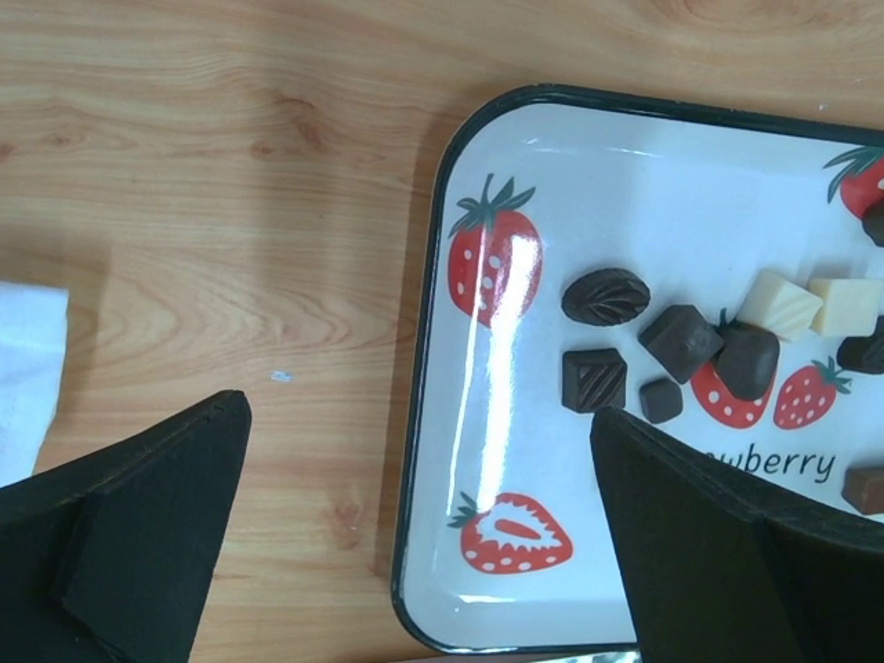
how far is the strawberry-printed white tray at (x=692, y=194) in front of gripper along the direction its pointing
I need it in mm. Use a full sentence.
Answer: The fingertips would come level with the strawberry-printed white tray at (x=692, y=194) after a forward move of 134 millimetres.
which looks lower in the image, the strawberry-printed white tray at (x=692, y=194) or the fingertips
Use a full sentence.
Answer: The fingertips are lower in the image.
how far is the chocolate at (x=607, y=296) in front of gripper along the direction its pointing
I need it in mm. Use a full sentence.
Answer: The fingertips would come level with the chocolate at (x=607, y=296) after a forward move of 97 millimetres.
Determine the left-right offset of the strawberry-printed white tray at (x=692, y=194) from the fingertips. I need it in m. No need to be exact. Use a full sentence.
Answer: The lateral move that lines the hand up with the strawberry-printed white tray at (x=692, y=194) is 0.12 metres right.
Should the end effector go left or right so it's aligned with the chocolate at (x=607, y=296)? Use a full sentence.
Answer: Relative to my fingers, the chocolate at (x=607, y=296) is on my right.
